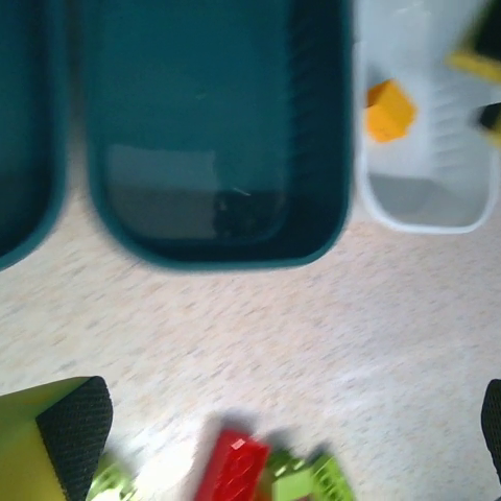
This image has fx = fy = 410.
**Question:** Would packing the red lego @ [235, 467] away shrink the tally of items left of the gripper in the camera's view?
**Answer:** yes

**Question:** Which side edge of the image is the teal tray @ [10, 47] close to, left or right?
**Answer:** left

